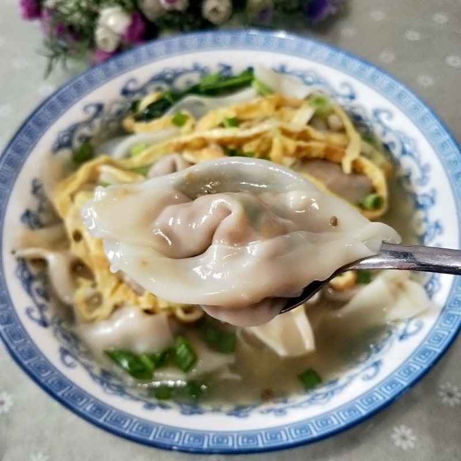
Input: What distance is there between the green leafy vegetable at (197,89) and the purple flower at (135,29) (m)?
Output: 0.048 metres
Input: Estimate how far from the lens the green scallion slice at (130,363) is. Report lengths in m.
Output: 0.319 metres
Input: What's the real length of the green scallion slice at (130,363), longest dimension (m)?
Output: 0.022 metres
Input: In the real world, how long is the white flower at (110,27) (m)?
Output: 0.024 metres
Input: What's the distance to the white flower at (110,27) from the camera position (m)?
Output: 0.396 metres
